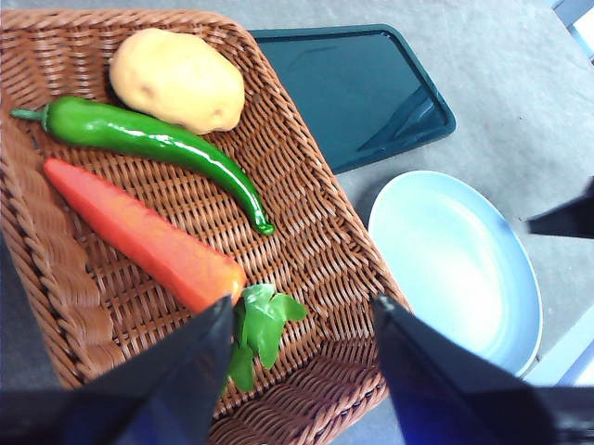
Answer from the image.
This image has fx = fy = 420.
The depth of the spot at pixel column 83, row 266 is 245 mm.
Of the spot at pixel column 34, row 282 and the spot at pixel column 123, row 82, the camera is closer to the spot at pixel column 34, row 282.
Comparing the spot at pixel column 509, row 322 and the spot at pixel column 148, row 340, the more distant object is the spot at pixel column 509, row 322.
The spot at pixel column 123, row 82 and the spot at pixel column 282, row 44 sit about 209 mm from each other.
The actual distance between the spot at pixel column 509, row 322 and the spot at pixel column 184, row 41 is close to 377 mm.
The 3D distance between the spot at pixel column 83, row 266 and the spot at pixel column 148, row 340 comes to 58 mm.
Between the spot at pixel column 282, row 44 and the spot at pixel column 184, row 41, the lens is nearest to the spot at pixel column 184, row 41.
